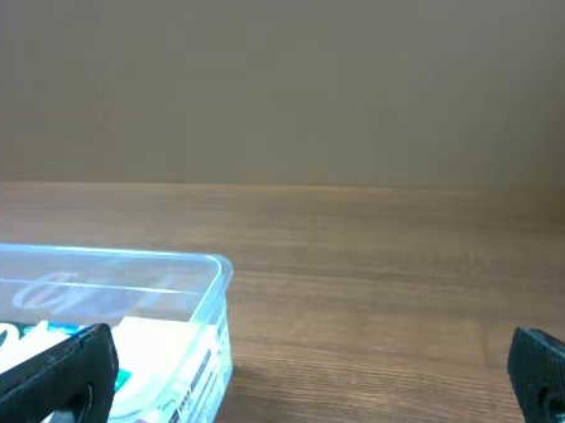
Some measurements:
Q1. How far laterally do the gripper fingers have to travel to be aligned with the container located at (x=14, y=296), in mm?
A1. 249 to the left

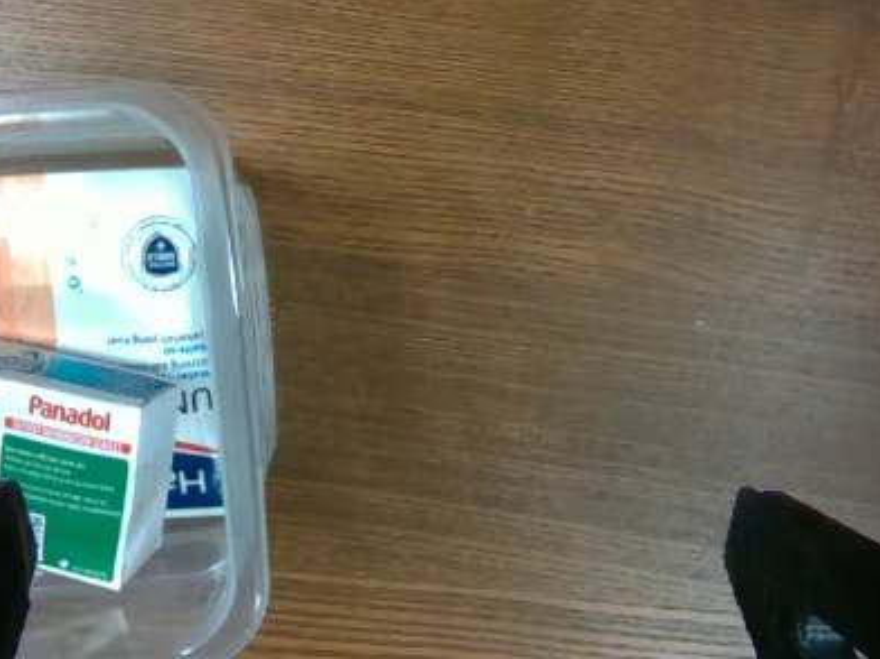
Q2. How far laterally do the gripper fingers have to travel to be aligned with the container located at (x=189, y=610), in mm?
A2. 51 to the left

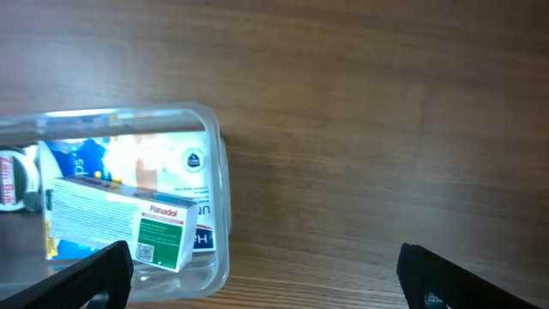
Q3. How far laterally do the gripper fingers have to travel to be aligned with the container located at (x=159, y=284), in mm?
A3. 83 to the left

